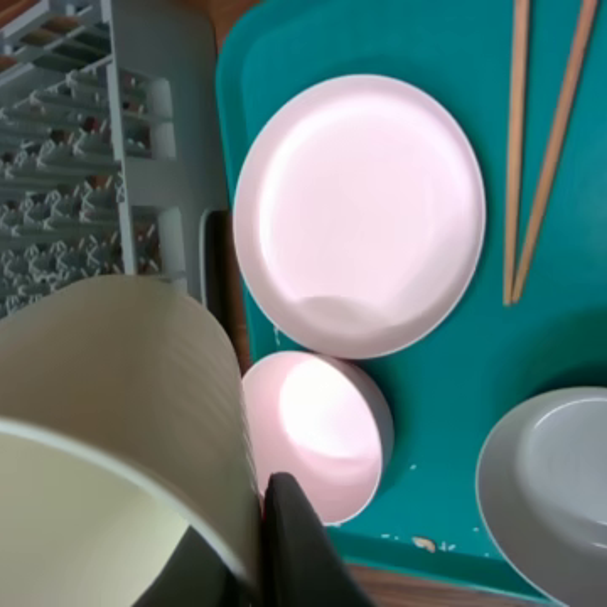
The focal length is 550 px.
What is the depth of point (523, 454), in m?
0.315
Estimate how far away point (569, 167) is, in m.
0.299
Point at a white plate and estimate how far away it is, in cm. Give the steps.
Location: (358, 204)
Edges: (359, 76), (359, 358)
Size in the image = 358 − 76 = 282 px
True size ≈ 18.6 cm
Distance = focal length × true size / size in the image = 550 × 18.6 / 282 = 36.3 cm
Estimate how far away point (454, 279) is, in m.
0.337
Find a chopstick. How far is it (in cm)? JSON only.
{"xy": [553, 144], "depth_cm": 29.7}
